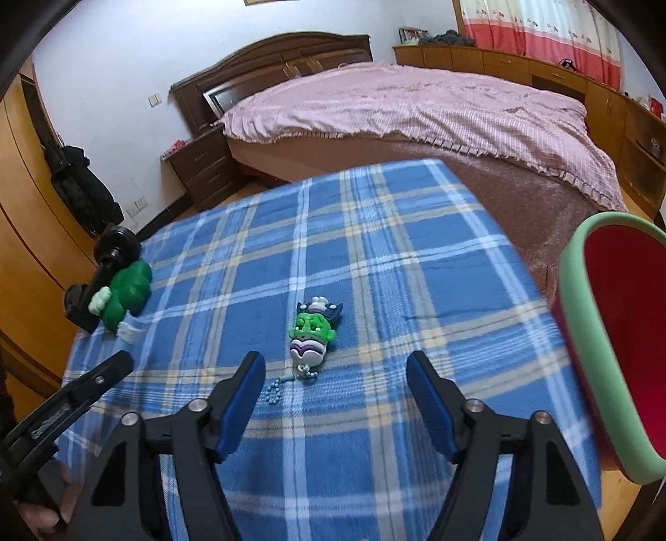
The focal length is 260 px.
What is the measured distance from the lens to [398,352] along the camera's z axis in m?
0.14

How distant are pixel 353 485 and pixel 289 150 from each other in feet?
3.74

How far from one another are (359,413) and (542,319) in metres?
0.13

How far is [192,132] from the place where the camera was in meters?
1.44

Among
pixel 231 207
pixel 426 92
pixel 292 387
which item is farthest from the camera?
pixel 426 92

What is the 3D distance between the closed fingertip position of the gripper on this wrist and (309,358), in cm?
1.6

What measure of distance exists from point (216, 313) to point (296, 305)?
71 mm

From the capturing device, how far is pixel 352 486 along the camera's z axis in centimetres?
9.8

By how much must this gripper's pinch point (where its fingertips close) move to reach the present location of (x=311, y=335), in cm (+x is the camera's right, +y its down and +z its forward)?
(-1.4, -1.1, 1.1)

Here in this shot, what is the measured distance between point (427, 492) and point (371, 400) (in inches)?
2.32

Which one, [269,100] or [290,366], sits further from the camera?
[269,100]

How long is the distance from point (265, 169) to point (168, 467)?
1.42m

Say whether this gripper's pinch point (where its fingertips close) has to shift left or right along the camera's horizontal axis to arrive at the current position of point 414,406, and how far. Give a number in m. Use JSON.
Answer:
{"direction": "right", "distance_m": 0.040}

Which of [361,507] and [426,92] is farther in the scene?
[426,92]

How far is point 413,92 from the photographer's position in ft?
2.72

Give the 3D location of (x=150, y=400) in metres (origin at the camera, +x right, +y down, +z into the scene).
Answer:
(-0.147, 0.089, 0.152)

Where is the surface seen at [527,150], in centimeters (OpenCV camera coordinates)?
(42.7, -30.8, 37.8)

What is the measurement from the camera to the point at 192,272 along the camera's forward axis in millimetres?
236

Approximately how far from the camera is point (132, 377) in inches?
6.66

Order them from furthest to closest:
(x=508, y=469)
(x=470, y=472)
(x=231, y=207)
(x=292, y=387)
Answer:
(x=231, y=207), (x=292, y=387), (x=508, y=469), (x=470, y=472)

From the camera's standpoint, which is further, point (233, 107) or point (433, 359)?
point (233, 107)

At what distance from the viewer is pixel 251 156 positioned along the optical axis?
4.167 feet

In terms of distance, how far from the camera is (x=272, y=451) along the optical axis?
117mm

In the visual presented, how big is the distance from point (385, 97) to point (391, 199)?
0.97 meters

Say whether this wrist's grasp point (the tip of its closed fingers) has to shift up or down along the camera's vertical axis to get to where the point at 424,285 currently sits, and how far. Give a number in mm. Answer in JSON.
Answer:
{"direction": "up", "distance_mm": 39}

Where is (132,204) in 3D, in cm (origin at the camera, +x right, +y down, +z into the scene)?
(-150.6, -64.0, 139.3)

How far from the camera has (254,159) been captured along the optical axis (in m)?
1.26
